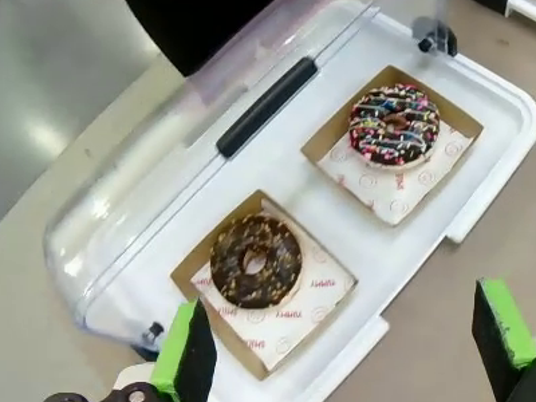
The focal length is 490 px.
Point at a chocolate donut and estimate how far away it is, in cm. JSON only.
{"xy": [255, 240], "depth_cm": 45.7}
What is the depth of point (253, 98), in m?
0.342
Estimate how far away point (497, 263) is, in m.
0.444
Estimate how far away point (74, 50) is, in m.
2.012
